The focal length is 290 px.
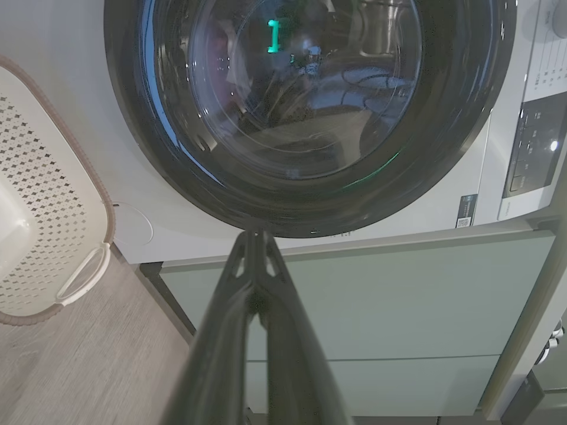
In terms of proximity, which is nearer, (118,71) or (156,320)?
(118,71)

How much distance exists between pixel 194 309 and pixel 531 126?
0.743 metres

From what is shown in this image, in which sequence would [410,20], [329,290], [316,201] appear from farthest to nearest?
[329,290] → [316,201] → [410,20]

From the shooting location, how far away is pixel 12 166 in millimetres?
401

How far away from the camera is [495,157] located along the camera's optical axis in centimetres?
43.7

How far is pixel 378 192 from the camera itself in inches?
17.63

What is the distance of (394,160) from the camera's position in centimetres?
43.1

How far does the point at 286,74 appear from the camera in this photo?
0.406 m

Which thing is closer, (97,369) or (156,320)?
(97,369)

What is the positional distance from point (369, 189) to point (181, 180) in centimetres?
28.9

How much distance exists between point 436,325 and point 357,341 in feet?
0.613

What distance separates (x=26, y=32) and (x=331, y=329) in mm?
804

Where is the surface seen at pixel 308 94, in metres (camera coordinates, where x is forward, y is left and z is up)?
(0.416, -0.035, 0.170)

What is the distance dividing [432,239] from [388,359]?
1.357ft

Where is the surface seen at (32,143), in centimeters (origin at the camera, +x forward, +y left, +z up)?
(38.8, 36.5, 10.0)

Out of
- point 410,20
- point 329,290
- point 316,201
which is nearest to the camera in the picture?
point 410,20

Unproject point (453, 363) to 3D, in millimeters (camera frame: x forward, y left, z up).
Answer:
(781, -440, -393)

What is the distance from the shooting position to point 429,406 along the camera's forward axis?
94.1 cm

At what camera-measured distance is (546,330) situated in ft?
2.090

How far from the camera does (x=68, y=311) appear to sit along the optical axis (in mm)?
506

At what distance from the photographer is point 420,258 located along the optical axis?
0.560 m

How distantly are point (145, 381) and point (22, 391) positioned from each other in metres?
0.320

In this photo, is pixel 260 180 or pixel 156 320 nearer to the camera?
pixel 260 180
